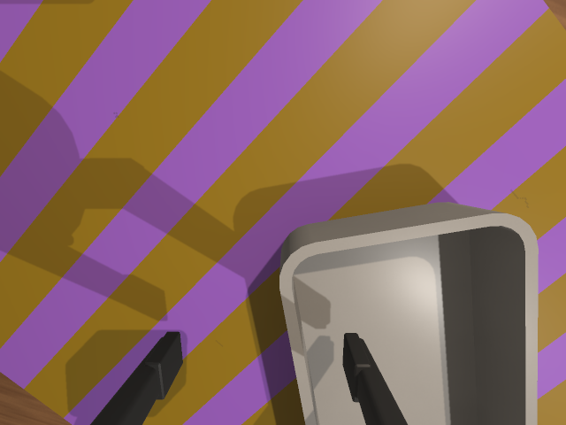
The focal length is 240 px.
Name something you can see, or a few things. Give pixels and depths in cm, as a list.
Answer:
- tray (416, 312): 10.7 cm

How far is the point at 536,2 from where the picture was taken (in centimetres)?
8.8

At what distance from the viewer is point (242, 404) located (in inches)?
4.72

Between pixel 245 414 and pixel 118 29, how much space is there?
180 mm

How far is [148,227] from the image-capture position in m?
0.10

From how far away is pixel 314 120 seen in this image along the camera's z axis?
9.6 cm

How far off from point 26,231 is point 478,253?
193mm

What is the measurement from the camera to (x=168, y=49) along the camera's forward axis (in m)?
0.09

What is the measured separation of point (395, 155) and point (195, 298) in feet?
0.35

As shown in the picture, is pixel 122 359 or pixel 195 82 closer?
pixel 195 82

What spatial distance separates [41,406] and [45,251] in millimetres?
87

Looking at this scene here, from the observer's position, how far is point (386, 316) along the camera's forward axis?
0.11 m

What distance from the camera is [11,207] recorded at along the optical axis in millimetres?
104

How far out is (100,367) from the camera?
0.12 m

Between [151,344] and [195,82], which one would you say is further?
[151,344]

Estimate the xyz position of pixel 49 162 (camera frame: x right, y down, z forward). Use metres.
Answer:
(-0.098, -0.021, 0.101)

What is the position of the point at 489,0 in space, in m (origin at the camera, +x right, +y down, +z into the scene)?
(0.076, -0.078, 0.088)
